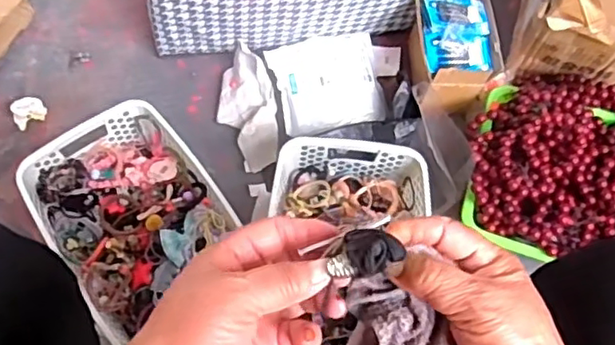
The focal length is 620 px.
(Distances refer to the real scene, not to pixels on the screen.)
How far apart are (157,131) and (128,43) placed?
7.81 inches

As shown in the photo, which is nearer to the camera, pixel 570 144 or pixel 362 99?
pixel 570 144

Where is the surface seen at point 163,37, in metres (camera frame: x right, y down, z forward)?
(-0.208, -0.197, 0.880)

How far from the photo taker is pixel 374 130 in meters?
0.846

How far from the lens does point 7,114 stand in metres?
0.895

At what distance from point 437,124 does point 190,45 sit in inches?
14.96

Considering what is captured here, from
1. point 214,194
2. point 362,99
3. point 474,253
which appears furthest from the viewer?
point 362,99

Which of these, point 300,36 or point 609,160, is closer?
point 609,160

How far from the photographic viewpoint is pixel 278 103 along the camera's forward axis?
90.3 cm

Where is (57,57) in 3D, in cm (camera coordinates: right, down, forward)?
(-38.5, -17.8, 93.8)

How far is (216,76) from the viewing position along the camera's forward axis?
0.943 meters

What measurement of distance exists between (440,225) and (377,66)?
2.092 feet

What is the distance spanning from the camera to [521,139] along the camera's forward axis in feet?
2.623

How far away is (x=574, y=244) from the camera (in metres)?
0.784

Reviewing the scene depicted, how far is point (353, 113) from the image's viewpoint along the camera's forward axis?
0.896 metres

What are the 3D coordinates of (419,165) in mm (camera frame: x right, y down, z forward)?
(144, -10, 795)

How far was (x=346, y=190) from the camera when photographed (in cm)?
81.4

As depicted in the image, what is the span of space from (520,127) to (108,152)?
547 millimetres

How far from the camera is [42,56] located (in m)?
0.935

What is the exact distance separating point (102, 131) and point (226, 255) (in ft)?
1.803

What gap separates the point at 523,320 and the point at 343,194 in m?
0.506

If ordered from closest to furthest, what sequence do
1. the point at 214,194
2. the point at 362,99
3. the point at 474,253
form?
the point at 474,253 → the point at 214,194 → the point at 362,99

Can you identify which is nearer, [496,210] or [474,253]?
[474,253]
